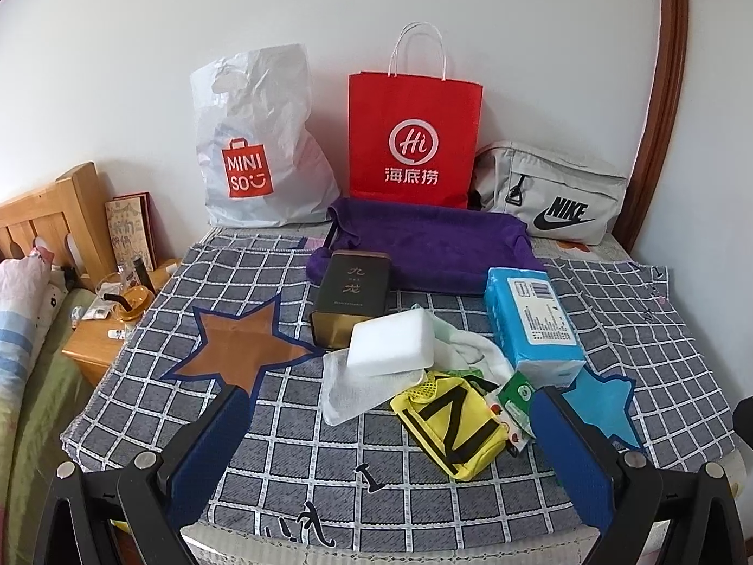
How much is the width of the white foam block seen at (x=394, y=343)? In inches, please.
2.2
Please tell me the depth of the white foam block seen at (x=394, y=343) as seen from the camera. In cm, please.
30.0
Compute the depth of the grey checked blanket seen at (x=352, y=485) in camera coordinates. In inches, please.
10.3
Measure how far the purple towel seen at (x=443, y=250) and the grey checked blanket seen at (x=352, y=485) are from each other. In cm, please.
40.1
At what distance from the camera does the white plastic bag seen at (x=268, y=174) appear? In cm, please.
49.1
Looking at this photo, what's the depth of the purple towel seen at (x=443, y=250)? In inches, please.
21.9
